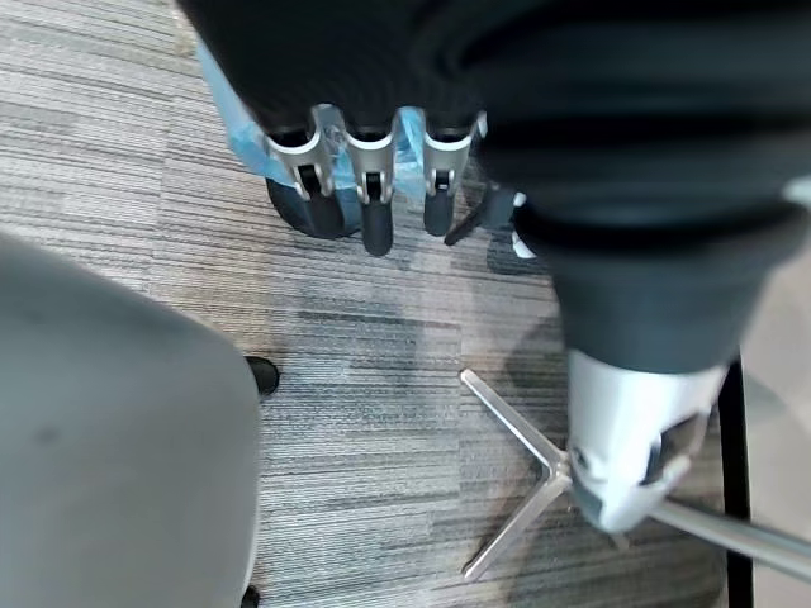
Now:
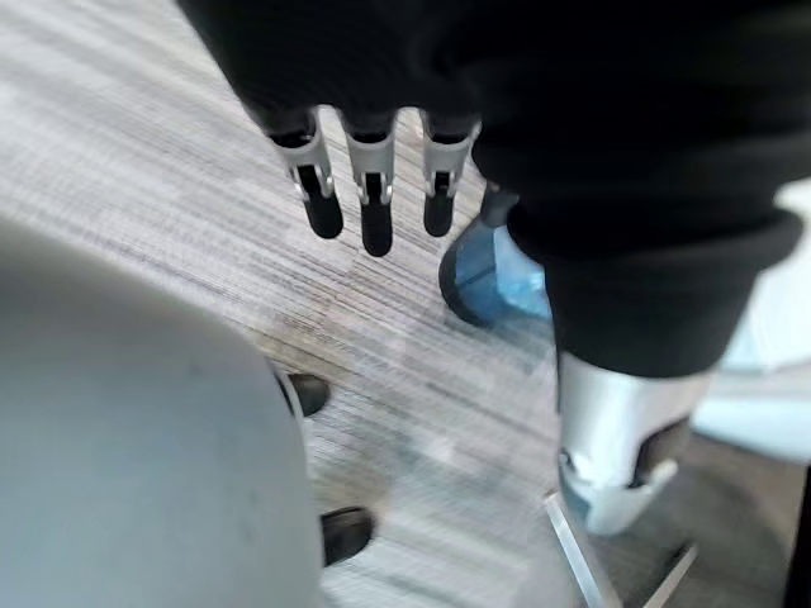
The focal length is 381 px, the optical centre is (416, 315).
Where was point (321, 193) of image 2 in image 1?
on the gripper
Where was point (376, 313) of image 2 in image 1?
[210, 259]
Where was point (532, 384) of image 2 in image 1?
[413, 278]
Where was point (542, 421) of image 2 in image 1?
[436, 311]
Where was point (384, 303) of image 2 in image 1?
[214, 245]
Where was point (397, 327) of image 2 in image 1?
[240, 267]
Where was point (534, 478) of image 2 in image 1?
[442, 367]
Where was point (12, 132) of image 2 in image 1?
out of view
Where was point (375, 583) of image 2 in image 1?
[309, 519]
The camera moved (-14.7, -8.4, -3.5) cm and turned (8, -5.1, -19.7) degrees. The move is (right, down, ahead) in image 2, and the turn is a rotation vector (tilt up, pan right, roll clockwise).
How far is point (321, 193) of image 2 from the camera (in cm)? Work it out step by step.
Same point in image 1: it moves with the camera, so can't triangulate
Depth by eye ~ 15.4 cm
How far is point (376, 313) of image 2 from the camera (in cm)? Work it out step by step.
Same point in image 1: (210, 259)
Lens distortion: small
Without the rotation = (210, 259) rotated by (-8, 5.1, 19.7) degrees = (275, 256)
Shift in x = 275 - 376 = -101 px
Pixels from centre = 275 - 416 = -141 px
Depth = (focal length * move right - pixels from centre * move ahead) / shift = (381 * (-14.7) - (-141) * (-3.5)) / (-101) = (-5600.7 - 493.5) / (-101) = -6094.2 / (-101) = 60.3 cm
